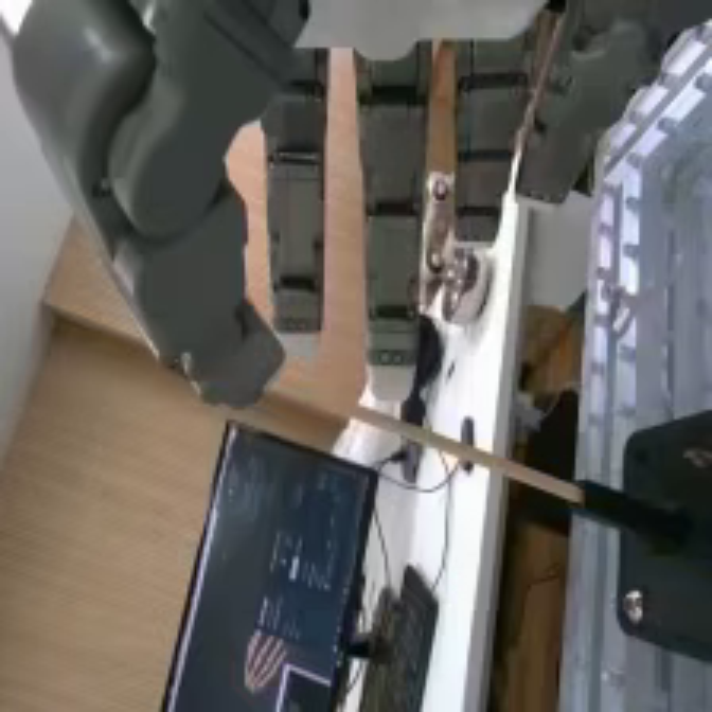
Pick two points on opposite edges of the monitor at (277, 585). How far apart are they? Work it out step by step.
Real span ≈ 32.9 cm
Edge pixels: (195, 567), (356, 604)
Span in the image = √((356 - 195)² + (604 - 567)²) = 165 px
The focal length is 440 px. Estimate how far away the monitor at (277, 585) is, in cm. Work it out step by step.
Distance from the camera = focal length × real span / span in the image = 440 × 32.9 / 165 = 87.7 cm
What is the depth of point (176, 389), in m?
2.628
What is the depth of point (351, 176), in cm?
301.4
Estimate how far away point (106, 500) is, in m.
2.453
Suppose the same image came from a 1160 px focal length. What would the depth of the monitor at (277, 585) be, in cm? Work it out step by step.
Distance from the camera = focal length × real span / span in the image = 1160 × 32.9 / 165 = 231.3 cm
